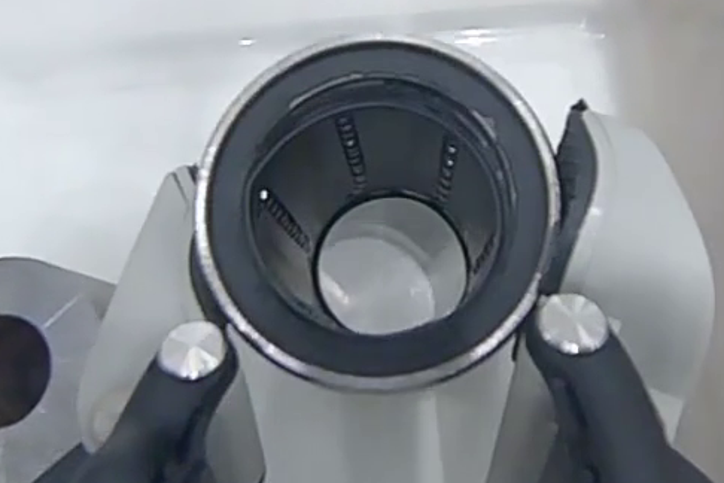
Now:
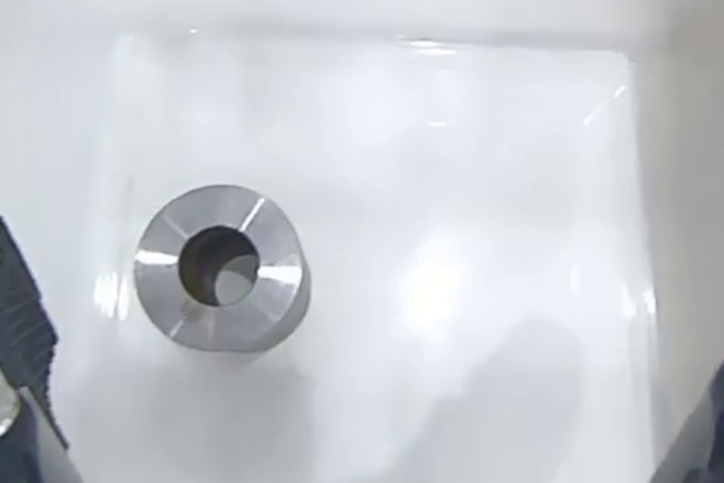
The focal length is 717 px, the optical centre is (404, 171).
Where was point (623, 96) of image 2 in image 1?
[594, 80]
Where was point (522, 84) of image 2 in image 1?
hidden
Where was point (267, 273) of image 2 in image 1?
[63, 379]
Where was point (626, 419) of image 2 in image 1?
out of view
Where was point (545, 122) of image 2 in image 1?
hidden
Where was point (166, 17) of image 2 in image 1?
[11, 48]
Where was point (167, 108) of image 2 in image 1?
[22, 158]
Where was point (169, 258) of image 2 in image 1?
out of view
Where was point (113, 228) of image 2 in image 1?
out of view
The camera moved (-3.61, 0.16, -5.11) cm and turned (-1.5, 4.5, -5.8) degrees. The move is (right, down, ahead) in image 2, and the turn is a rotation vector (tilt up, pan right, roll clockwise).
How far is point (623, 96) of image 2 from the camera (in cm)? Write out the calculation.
In image 1: (594, 80)
Lens distortion: small
Without the rotation = (594, 80) rotated by (1.5, -4.5, 5.8) degrees = (544, 79)
Parallax in x = 544 - 623 = -79 px
Pixels from centre = 544 - 404 = 140 px
Depth = (focal length × move right - pixels from centre × move ahead) / parallax = (717 × (-3.61) - 140 × (-5.11)) / (-79) = (-2588.37 - (-715.4)) / (-79) = -1872.97 / (-79) = 23.7 cm
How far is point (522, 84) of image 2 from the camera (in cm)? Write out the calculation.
In image 1: hidden, so can't triangulate
Depth ≈ 23.4 cm
